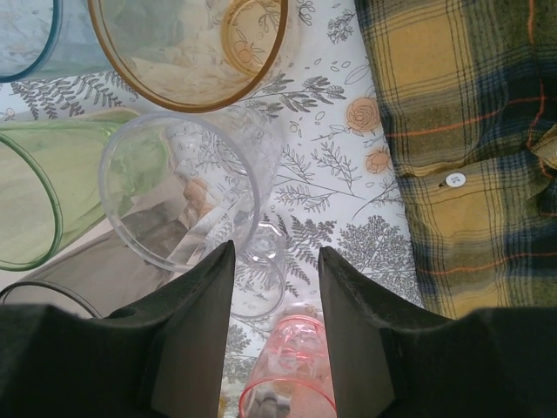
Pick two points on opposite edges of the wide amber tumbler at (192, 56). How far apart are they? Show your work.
Actual size ~ 7.3 cm
Endpoints: (106, 56), (276, 56)
Apparent size = 276 - 106 = 170 px
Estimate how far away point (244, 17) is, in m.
0.256
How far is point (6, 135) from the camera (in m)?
0.168
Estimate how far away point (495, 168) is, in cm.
22.7
